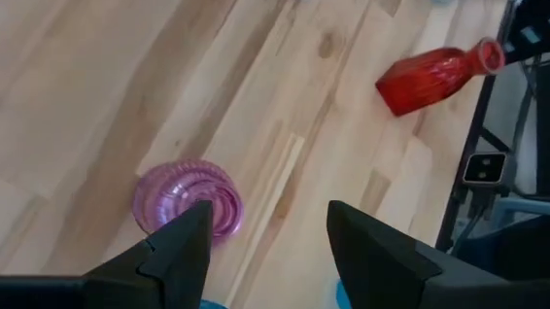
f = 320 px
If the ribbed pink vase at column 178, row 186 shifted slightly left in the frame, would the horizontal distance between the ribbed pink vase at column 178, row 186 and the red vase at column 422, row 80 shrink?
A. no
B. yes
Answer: A
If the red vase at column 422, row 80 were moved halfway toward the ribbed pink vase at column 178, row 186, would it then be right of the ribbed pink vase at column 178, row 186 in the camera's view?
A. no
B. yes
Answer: B
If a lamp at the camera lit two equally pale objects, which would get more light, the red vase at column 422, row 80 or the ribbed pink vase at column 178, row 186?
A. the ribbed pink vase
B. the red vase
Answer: A
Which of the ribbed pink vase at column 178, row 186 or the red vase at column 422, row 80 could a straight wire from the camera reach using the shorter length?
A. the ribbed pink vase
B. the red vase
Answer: A
